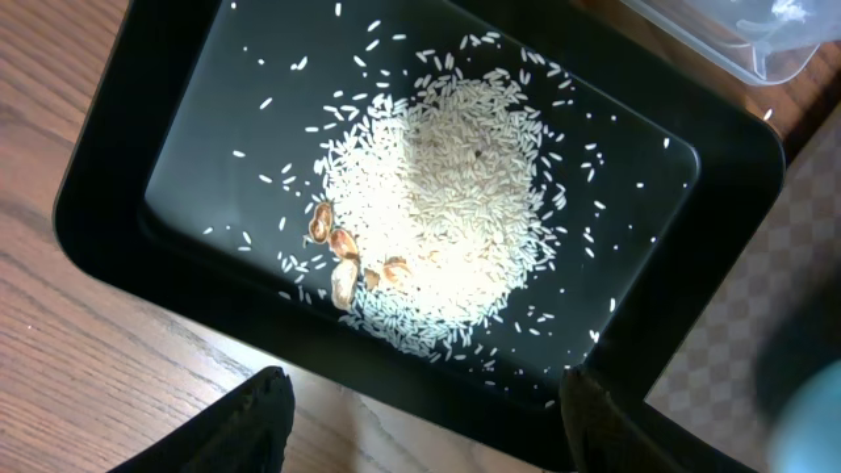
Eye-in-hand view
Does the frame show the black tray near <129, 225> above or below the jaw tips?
The black tray near <129, 225> appears above the jaw tips in the frame.
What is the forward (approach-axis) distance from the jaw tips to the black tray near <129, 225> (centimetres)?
11.5 cm from the fingertips.
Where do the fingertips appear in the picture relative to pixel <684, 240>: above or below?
The fingertips appear below pixel <684, 240> in the picture.
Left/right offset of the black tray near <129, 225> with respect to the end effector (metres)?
For the black tray near <129, 225>: 0.142 m to the left.
